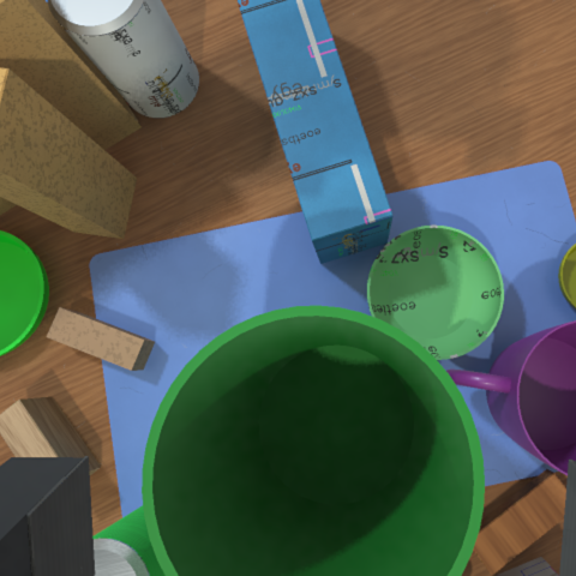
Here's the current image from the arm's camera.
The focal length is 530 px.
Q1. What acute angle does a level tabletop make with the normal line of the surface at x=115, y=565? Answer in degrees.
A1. 90 deg.

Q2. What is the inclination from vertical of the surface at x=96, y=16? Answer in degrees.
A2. 90 deg.

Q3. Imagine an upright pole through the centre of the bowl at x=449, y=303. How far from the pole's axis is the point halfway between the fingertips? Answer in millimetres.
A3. 103 millimetres.

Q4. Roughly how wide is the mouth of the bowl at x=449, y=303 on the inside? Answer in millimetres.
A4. 95 millimetres.

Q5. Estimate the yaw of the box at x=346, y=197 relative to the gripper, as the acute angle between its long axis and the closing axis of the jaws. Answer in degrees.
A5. 72 deg.

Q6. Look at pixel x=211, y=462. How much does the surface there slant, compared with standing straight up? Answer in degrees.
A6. 1 deg.

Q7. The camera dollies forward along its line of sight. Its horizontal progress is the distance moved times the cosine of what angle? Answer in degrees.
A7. 78 deg.

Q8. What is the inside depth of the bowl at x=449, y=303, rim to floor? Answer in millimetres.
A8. 29 millimetres.

